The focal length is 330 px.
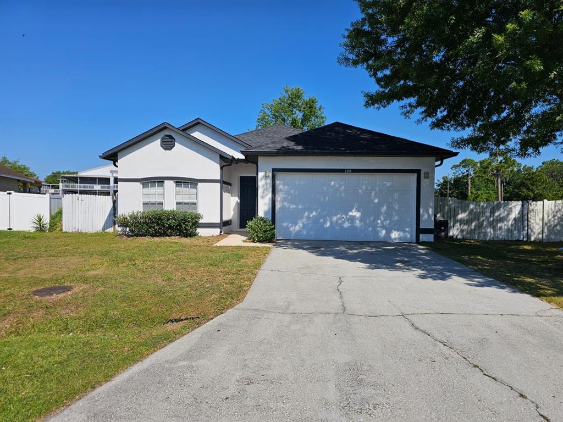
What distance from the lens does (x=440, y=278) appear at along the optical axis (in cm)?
700

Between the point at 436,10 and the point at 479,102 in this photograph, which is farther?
the point at 479,102

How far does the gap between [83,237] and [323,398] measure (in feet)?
44.7

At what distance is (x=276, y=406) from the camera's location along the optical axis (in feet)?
8.75

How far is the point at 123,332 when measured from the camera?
420 centimetres

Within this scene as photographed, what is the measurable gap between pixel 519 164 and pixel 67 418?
43.0m

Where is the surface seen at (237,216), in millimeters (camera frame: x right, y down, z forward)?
(-2104, 251, 16078)

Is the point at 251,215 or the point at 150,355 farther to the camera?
the point at 251,215

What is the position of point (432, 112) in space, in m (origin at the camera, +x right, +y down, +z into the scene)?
(4.73, -3.08, 10.44)

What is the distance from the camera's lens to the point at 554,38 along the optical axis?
712cm

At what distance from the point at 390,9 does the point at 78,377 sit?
32.9 feet

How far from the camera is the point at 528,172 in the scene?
104 ft

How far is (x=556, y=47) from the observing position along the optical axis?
283 inches

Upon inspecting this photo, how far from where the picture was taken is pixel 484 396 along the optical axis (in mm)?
2812

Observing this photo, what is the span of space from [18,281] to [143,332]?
3.99m

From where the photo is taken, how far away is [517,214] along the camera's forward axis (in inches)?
560

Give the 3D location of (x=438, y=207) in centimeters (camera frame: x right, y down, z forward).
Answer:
(693, -13, 1475)

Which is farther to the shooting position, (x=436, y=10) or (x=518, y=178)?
(x=518, y=178)

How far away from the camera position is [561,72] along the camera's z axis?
22.8ft

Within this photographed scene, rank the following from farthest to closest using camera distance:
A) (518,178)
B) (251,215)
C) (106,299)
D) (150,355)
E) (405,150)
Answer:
1. (518,178)
2. (251,215)
3. (405,150)
4. (106,299)
5. (150,355)

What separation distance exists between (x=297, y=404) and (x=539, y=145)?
29.9 feet

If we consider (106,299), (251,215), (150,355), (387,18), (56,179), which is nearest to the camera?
(150,355)

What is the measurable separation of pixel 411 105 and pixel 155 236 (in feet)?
34.3
